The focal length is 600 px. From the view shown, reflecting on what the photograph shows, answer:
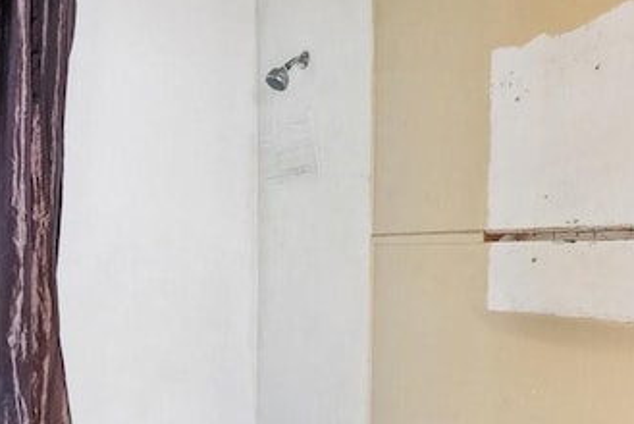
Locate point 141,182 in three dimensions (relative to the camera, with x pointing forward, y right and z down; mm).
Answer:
(2022, -593, -97)

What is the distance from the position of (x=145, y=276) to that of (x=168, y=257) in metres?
0.10

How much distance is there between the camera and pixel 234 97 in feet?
7.24

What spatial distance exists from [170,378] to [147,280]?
0.35 metres

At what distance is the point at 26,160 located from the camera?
1.30 m

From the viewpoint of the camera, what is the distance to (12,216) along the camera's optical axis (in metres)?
1.26

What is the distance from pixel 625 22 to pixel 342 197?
2.87 ft

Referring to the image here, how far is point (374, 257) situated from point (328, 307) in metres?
0.27

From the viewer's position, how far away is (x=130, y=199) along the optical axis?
2000 mm

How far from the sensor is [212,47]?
218cm

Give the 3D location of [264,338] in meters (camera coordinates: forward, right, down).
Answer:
(2.12, -0.19, 0.45)

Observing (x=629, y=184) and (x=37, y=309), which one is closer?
(x=629, y=184)

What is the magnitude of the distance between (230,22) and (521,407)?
164cm

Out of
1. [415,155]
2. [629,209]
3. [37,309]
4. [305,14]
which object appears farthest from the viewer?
[305,14]

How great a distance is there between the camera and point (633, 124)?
108 centimetres

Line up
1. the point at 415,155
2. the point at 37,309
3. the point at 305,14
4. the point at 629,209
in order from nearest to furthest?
1. the point at 629,209
2. the point at 37,309
3. the point at 415,155
4. the point at 305,14

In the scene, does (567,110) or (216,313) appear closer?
(567,110)

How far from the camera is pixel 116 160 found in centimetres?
198

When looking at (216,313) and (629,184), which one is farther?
(216,313)

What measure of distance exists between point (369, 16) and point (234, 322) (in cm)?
113

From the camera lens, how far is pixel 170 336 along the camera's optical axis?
2030 millimetres

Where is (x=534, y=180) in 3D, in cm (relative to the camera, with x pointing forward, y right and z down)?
(123, 44, -6)

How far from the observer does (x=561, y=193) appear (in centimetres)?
118
